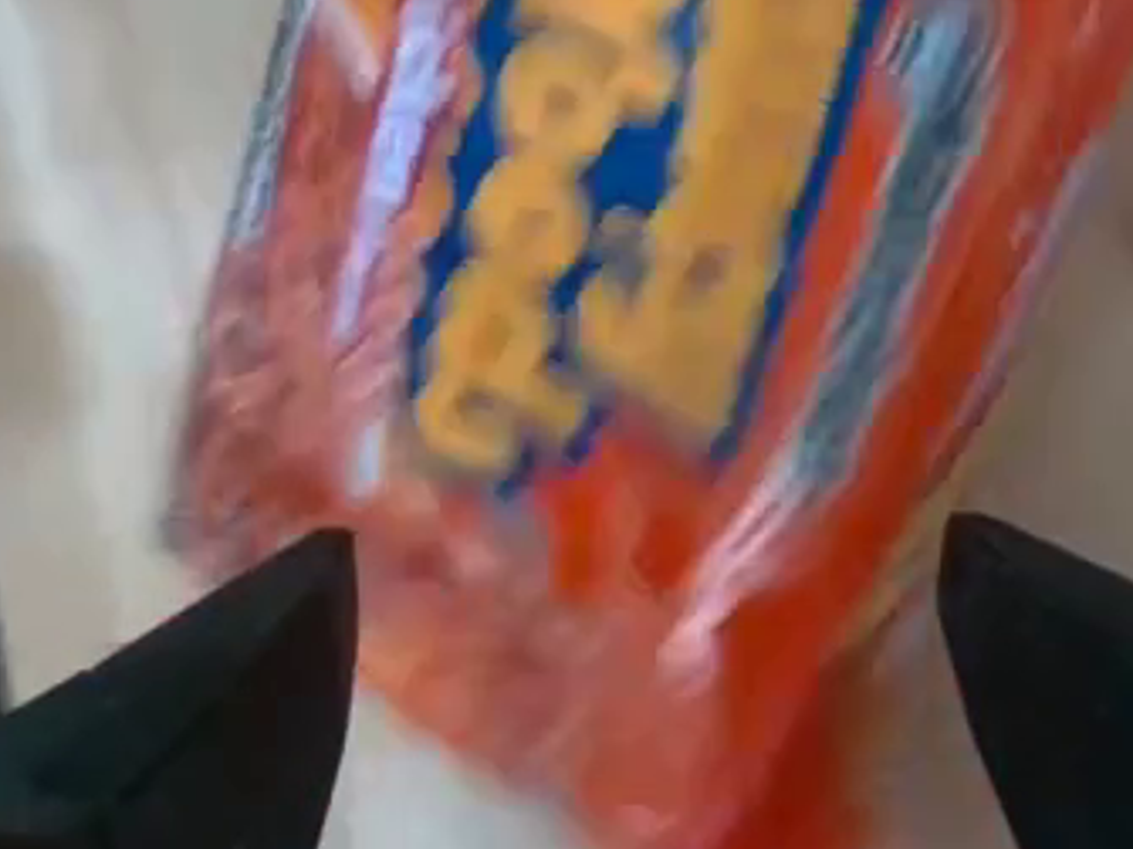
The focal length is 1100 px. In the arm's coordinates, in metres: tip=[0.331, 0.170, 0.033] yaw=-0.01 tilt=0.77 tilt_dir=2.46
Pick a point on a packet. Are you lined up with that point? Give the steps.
Packet: pixel (718, 285)
Spot straight below the gripper: (681, 564)
Offset right in the image: about 0.006 m
Offset up in the image: about 0.028 m
Image right, in the arm's axes = (cos(yaw), sin(yaw)) = (cos(-0.01), sin(-0.01)) = (1.000, -0.010)
Image up, in the arm's axes = (-sin(yaw), cos(yaw)) = (0.010, 1.000)
Move = offset right * image right + offset up * image up = 0.006 * (1.000, -0.010) + 0.028 * (0.010, 1.000) = (0.006, 0.028) m
Target = tip + move = (0.331, 0.170) + (0.006, 0.028) = (0.337, 0.198) m
Length of the move = sqrt(0.006^2 + 0.028^2) = 0.029 m
Lined up (within 0.02 m)? 0.029 >= 0.02, so no
